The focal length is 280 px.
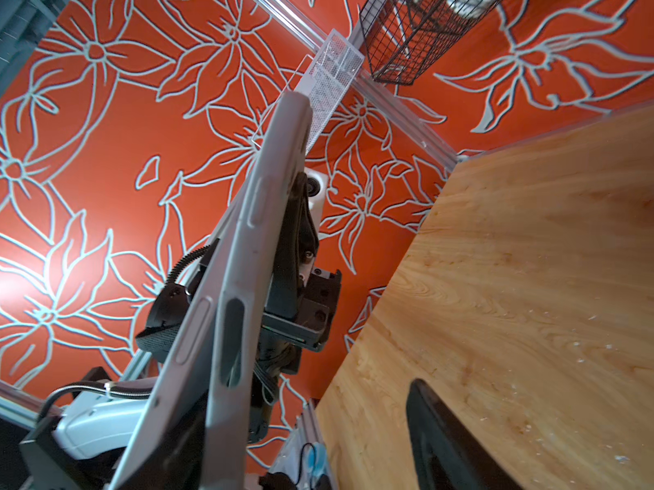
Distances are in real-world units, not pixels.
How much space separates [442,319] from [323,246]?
34.3cm

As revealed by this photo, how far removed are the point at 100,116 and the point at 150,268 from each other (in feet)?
1.103

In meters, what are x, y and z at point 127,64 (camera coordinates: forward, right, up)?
(0.596, -0.452, 0.383)

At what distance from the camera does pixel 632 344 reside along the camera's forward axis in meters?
0.275

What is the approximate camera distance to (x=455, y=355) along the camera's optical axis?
17.14 inches

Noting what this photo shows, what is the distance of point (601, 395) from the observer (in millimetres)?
275

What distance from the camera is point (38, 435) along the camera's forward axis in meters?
0.272

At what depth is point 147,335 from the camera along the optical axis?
22.7 cm

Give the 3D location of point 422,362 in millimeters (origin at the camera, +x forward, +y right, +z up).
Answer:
(482, 162, -188)

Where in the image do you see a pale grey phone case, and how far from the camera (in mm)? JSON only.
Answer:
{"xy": [232, 262], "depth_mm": 80}

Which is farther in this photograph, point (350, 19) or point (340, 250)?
point (340, 250)

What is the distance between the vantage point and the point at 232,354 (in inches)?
3.08

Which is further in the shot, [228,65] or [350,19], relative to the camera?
[228,65]

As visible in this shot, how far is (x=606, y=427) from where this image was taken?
260 mm

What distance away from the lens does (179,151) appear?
63.4cm

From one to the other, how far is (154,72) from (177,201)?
0.279 metres
